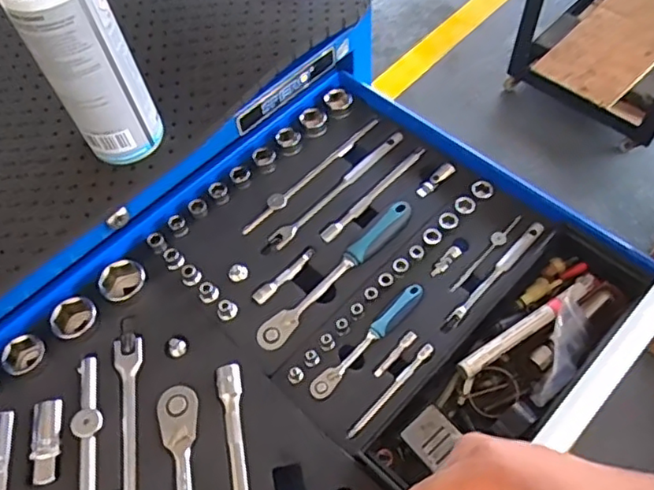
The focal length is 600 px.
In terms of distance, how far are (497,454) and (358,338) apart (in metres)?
0.271

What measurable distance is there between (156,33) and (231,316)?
0.299 meters

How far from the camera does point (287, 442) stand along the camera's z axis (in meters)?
0.476

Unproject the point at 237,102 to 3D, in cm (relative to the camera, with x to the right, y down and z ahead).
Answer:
(-8.2, -13.0, 55.1)

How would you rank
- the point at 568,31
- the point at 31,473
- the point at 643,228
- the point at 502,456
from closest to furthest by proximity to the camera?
the point at 502,456
the point at 31,473
the point at 643,228
the point at 568,31

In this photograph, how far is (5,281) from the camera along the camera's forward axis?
0.483 m

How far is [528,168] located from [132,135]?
1.585m

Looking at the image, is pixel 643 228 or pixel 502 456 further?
pixel 643 228

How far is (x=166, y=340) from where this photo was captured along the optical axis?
532 mm

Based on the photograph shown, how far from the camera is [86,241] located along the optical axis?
0.567 meters

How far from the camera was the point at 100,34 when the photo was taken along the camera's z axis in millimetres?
436

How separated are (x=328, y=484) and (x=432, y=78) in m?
1.716

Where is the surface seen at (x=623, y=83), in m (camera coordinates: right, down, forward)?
(0.836, -0.454, 1.698)

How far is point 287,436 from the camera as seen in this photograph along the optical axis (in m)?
0.478

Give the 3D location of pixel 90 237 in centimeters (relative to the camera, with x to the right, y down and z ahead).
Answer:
(-22.3, -0.7, 56.7)

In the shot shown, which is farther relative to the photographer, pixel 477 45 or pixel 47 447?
pixel 477 45

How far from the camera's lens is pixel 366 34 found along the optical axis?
0.651 m

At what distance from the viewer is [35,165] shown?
549 mm

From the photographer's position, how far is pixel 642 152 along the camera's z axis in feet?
5.557

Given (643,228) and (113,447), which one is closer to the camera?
(113,447)

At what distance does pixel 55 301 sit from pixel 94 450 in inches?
5.77

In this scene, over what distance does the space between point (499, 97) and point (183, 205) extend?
152.5 cm

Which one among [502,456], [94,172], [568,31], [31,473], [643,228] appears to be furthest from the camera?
[568,31]
